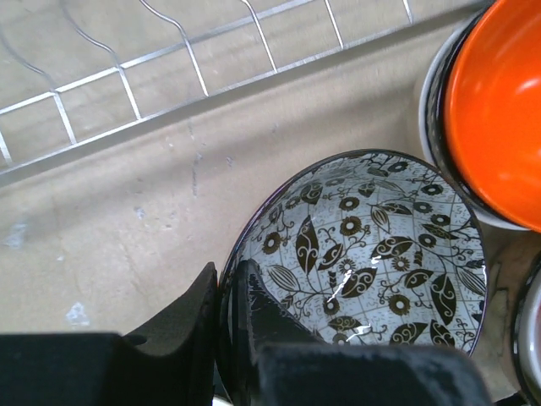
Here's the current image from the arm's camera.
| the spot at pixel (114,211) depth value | 9.5 in |
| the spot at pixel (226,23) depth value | 9.3 in |
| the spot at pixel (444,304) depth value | 6.4 in |
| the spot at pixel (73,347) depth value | 1.4 in |
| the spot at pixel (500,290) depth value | 8.0 in |
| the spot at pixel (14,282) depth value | 9.5 in |
